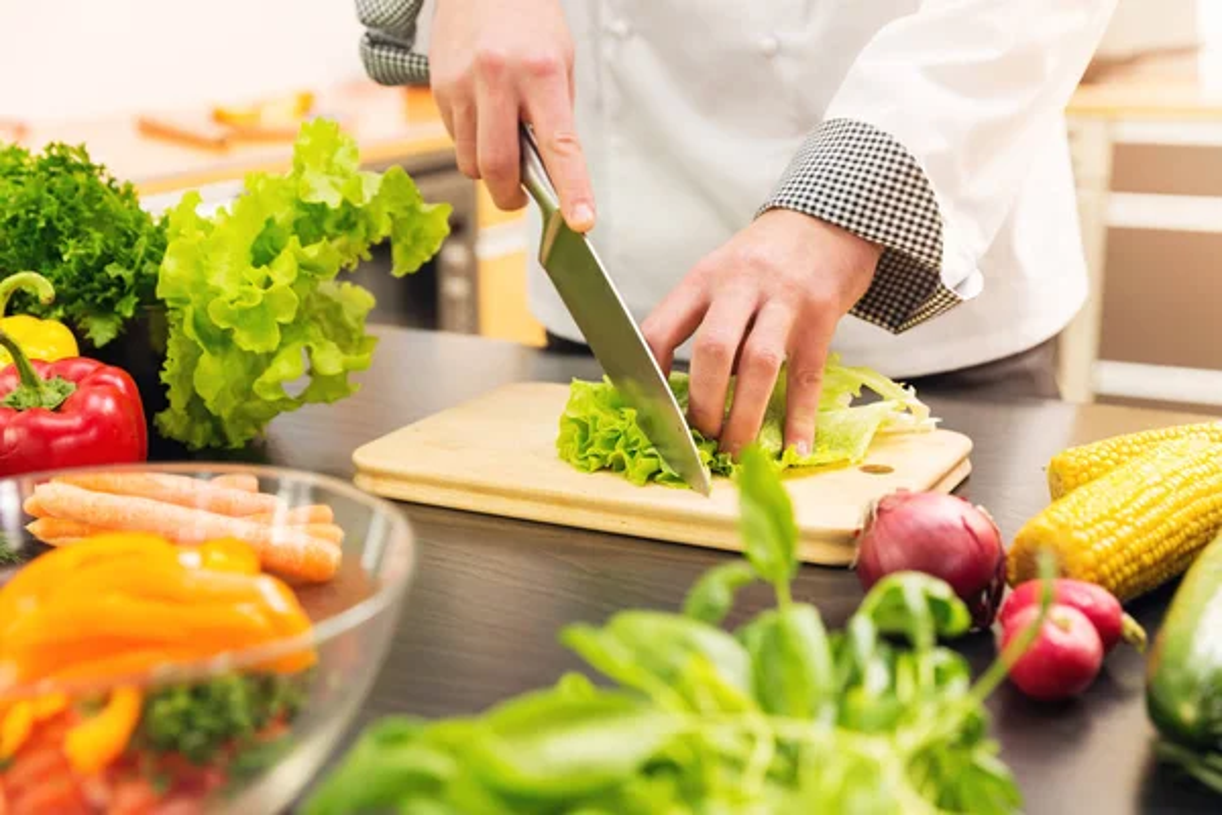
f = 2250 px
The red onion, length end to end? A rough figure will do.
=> About 72 millimeters.
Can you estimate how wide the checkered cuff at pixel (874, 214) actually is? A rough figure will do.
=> The checkered cuff at pixel (874, 214): about 135 millimeters.
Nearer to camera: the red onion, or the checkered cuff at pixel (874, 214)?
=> I'd say the red onion.
